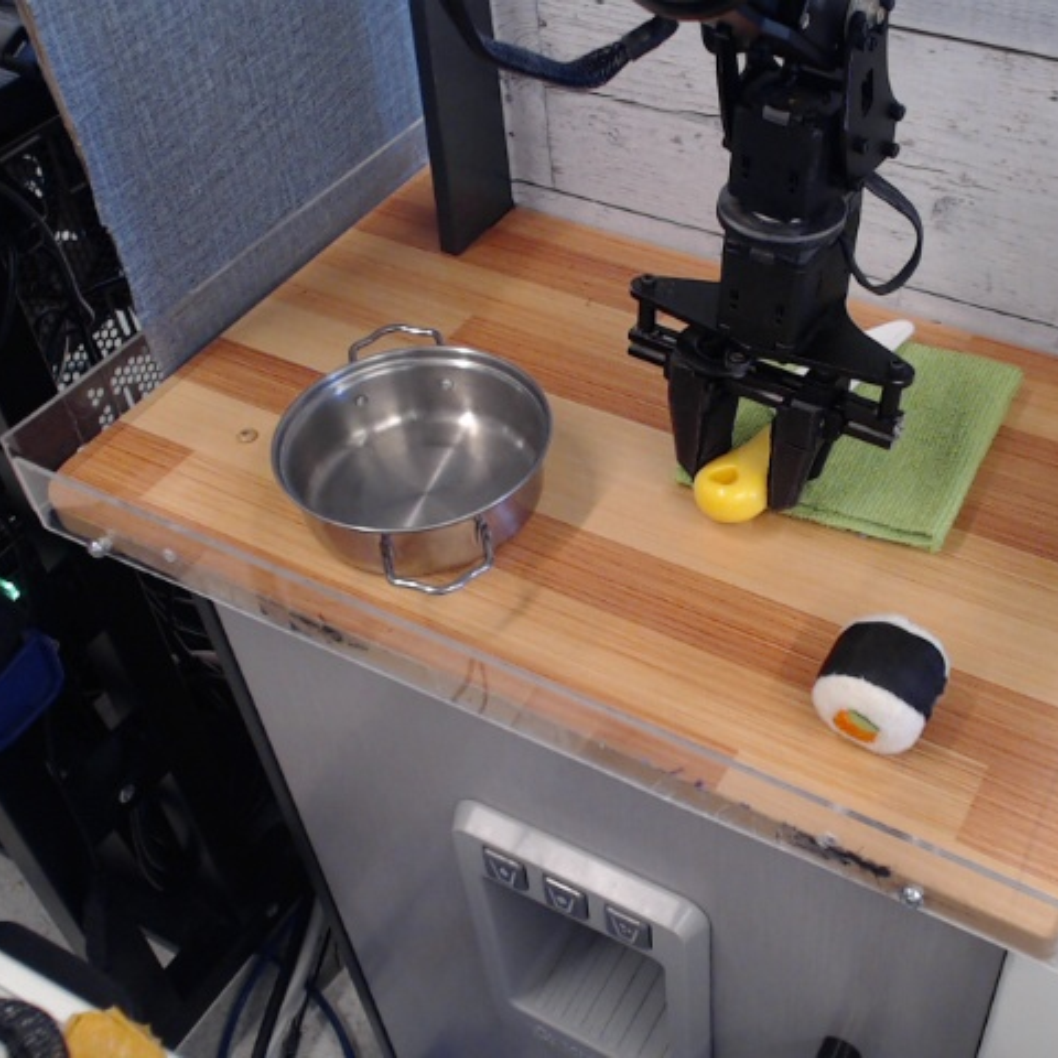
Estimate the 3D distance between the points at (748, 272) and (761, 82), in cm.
5.8
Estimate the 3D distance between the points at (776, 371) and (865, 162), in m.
0.084
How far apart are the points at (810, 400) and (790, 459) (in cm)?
2.5
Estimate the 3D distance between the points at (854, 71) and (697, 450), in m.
0.156
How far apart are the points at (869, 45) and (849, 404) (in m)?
0.122
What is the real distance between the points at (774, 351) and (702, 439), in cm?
5.5
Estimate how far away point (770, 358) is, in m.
0.439
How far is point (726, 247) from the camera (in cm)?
42.3
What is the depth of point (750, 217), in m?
0.411
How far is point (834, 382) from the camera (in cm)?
44.5
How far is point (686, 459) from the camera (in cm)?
48.7
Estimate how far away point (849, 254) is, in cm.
45.0
